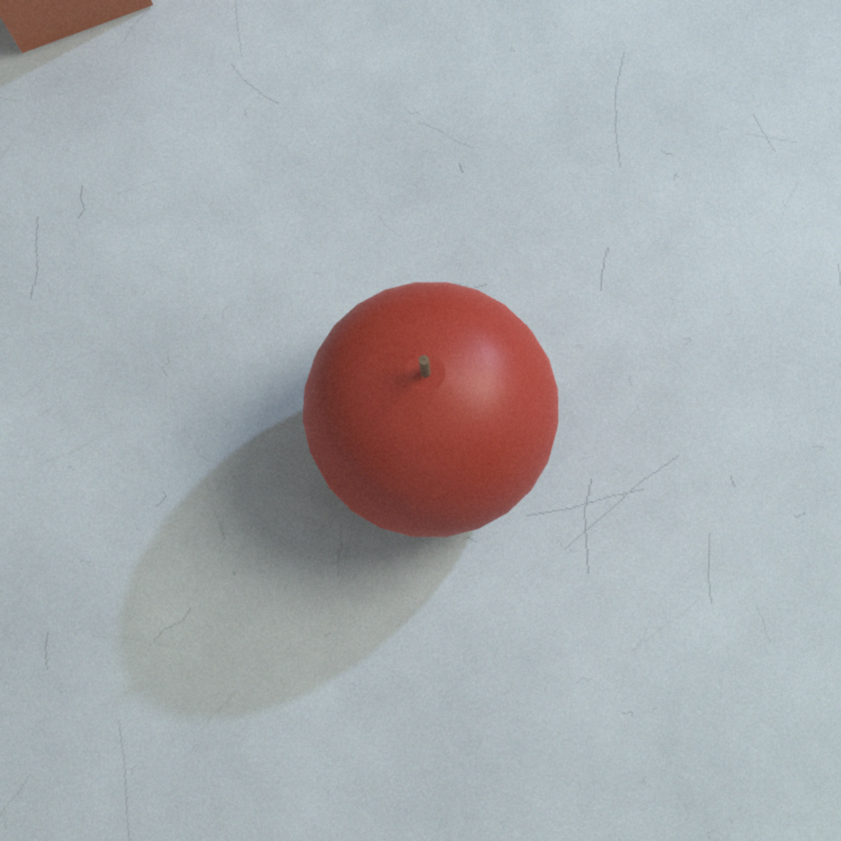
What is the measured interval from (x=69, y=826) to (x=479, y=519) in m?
0.14

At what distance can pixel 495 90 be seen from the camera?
1.418 ft

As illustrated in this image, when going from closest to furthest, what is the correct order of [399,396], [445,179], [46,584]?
[399,396], [46,584], [445,179]

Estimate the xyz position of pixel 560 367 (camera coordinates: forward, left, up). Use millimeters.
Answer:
(405, -42, 16)

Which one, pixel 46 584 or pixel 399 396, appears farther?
pixel 46 584

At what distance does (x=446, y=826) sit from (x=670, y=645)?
3.18 inches

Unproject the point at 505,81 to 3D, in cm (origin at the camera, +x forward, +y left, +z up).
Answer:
(43.3, -2.7, 11.0)

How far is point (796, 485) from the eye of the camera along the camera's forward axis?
391mm

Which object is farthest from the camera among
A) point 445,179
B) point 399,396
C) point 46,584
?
point 445,179

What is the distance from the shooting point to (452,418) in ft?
1.10

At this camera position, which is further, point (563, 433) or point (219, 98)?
point (219, 98)

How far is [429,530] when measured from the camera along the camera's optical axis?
355 millimetres

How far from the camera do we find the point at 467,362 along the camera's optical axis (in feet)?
1.11

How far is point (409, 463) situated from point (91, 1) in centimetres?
20.4

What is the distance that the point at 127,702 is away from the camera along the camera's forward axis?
15.07 inches

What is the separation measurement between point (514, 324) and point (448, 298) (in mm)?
19

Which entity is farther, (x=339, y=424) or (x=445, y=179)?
(x=445, y=179)

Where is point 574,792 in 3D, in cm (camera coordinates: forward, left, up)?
(37.0, -4.3, -10.3)

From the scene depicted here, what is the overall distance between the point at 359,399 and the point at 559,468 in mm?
82

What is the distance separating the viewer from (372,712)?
1.242 feet

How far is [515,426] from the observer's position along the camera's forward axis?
34.2 cm

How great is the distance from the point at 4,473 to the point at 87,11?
0.15 meters

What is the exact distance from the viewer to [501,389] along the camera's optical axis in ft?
1.12
